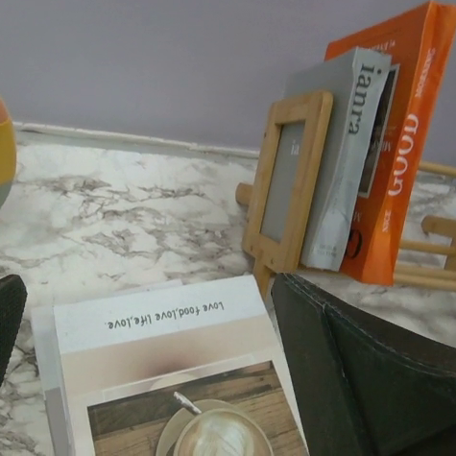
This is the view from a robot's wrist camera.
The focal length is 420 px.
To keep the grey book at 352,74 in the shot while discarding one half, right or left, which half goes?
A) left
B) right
A)
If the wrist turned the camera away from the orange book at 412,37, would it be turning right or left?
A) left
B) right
A)
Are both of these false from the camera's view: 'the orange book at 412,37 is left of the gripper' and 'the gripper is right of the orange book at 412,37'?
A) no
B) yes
B)
